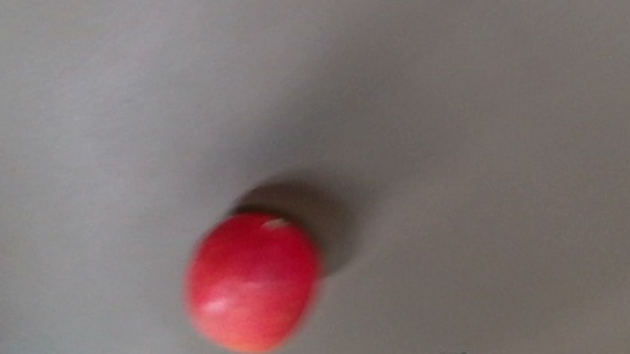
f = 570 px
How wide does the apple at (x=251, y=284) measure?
The real width of the apple at (x=251, y=284) is roughly 69 mm.
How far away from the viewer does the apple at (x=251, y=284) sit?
The apple at (x=251, y=284) has a depth from the camera of 291 mm.
